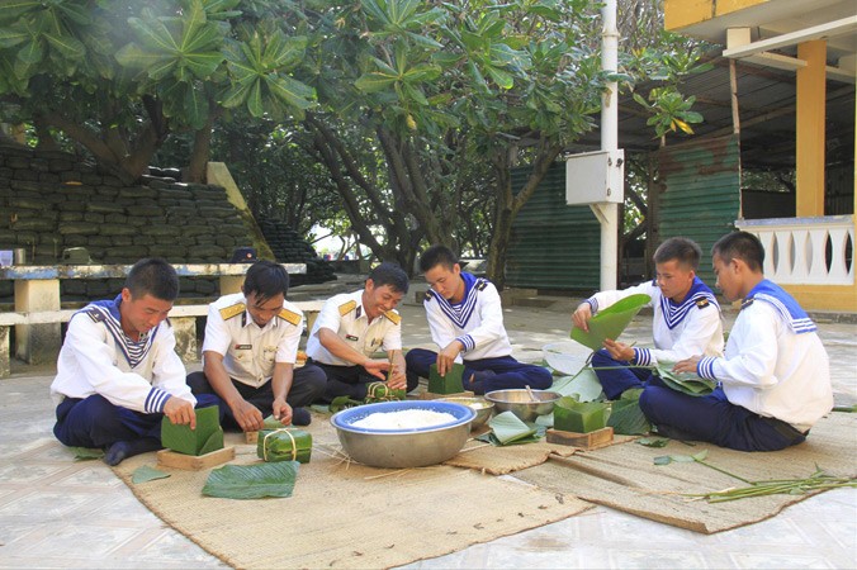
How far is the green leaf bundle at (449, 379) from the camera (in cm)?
413.7
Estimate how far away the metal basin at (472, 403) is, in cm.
349.6
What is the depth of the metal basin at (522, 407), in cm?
360.0
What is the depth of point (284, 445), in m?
2.971
